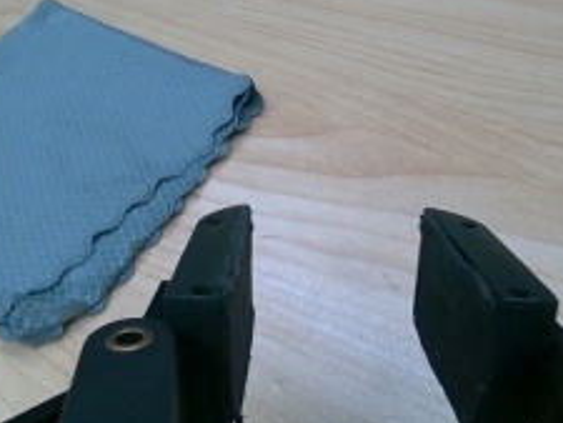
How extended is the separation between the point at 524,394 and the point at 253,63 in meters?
0.182

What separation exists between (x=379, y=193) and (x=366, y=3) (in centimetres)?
11.0

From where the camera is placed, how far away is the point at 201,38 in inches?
9.54

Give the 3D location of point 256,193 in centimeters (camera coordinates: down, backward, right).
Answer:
(-0.6, -18.3, -0.8)

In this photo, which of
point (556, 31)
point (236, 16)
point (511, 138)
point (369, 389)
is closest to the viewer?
point (369, 389)

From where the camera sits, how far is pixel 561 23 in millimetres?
223

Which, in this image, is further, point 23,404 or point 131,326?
point 23,404

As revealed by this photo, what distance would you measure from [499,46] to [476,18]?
20mm

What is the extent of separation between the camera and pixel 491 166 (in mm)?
179

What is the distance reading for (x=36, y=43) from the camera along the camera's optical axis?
0.239 meters

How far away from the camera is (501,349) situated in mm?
71

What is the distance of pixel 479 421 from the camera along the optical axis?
0.075 meters

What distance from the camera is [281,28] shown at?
0.241 metres

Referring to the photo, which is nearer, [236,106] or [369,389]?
[369,389]

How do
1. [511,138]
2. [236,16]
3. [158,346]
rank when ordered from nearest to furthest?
[158,346] → [511,138] → [236,16]

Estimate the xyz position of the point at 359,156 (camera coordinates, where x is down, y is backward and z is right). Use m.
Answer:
(-0.019, -0.189, 0.027)

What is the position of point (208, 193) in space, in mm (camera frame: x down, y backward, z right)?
(-6, -185, -24)

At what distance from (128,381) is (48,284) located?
115 millimetres

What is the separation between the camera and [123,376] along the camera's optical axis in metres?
0.063

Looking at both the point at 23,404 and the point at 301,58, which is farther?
the point at 301,58

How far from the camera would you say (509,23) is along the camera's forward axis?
8.92 inches

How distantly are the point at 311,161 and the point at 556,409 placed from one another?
0.432 ft

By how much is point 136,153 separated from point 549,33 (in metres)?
0.170
